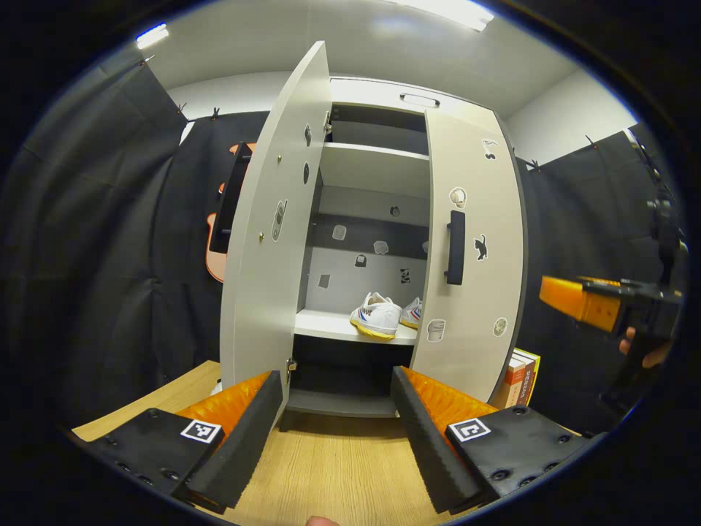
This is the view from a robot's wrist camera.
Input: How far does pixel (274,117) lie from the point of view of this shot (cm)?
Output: Somewhere near 19.5 cm.
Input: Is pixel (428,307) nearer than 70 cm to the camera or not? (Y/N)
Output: Y.
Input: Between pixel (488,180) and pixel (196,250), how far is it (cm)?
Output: I get 106.5 cm.
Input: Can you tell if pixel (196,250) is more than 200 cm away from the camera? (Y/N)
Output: N.
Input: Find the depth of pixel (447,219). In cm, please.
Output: Estimated at 41.3 cm.
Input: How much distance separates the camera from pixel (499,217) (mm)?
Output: About 420 mm.
